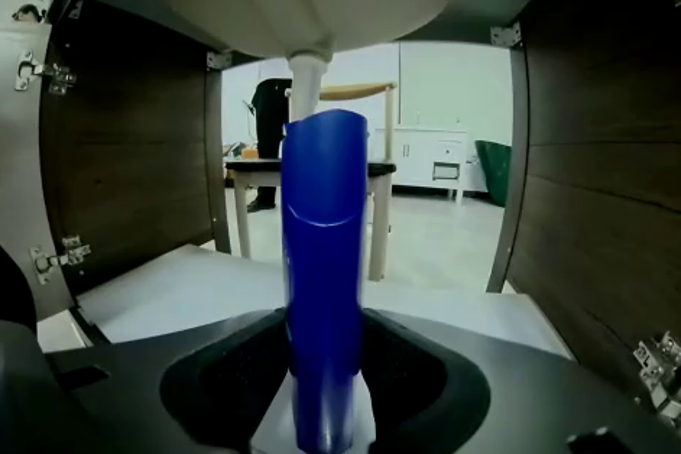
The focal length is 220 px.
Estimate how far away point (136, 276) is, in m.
0.32
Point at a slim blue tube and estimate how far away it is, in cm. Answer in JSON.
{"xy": [323, 172], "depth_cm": 7.9}
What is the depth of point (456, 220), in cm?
145.2
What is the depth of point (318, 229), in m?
0.08
